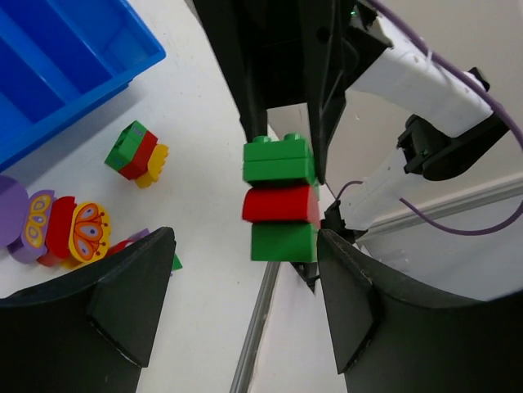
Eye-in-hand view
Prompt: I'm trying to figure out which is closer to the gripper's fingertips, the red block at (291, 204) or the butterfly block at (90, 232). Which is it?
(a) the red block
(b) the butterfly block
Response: (a) the red block

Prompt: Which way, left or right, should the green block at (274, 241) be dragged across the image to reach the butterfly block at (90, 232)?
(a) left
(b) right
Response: (a) left

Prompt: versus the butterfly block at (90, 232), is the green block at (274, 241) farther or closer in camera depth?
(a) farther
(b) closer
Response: (b) closer

